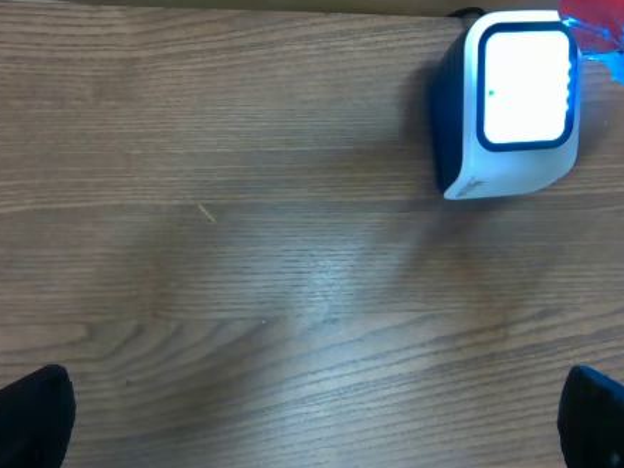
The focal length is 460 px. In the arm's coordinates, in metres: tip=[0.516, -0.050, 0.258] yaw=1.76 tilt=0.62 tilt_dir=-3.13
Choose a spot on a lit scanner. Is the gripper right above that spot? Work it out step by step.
Lit scanner: at (522, 92)
Spot straight below the gripper: (264, 327)
Offset right in the picture ≈ 0.172 m
Offset up in the picture ≈ 0.165 m
Picture right, in the arm's axes = (cos(yaw), sin(yaw)) = (cos(1.76), sin(1.76)) = (-0.188, 0.982)
Picture up, in the arm's axes = (-sin(yaw), cos(yaw)) = (-0.982, -0.188)
Move = offset right × picture right + offset up × picture up = 0.172 × (-0.188, 0.982) + 0.165 × (-0.982, -0.188) = (-0.194, 0.138) m
Target = tip + move = (0.516, -0.050) + (-0.194, 0.138) = (0.322, 0.088) m
Distance to move = √((-0.194)² + 0.138²) = 0.238 m
Lined up (within 0.02 m)? 0.238 ≥ 0.02, so no
